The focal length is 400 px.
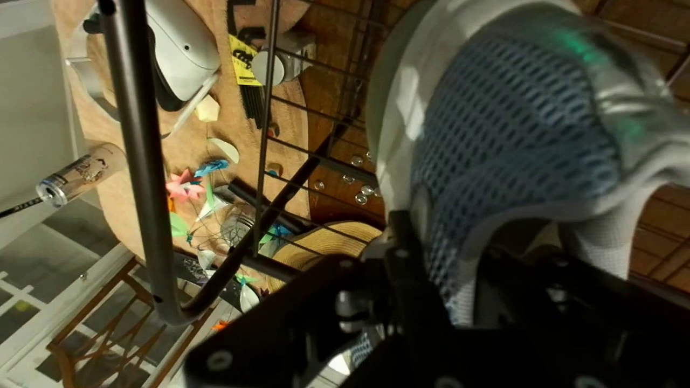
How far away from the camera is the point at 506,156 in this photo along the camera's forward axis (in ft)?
0.397

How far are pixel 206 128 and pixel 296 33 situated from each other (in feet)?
0.833

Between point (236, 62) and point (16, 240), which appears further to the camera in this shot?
point (16, 240)

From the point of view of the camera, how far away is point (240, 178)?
28.74 inches

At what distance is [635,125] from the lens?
0.106 metres

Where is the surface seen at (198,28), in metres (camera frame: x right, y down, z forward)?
(-0.206, -0.231, 0.548)

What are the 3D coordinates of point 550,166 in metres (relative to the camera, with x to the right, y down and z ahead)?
(0.057, -0.008, 0.112)

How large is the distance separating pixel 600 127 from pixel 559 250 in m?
0.043

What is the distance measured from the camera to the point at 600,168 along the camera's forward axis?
4.15 inches

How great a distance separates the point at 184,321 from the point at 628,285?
25.2cm

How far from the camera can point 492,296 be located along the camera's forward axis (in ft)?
0.341

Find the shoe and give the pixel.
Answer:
(511,129)

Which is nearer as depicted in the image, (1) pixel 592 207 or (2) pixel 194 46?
(1) pixel 592 207

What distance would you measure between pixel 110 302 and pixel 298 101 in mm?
1617

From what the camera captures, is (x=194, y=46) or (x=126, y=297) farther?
(x=126, y=297)

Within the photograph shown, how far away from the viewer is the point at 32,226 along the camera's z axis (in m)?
2.000

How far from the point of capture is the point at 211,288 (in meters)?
0.310

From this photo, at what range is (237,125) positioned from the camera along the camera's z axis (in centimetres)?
65.4
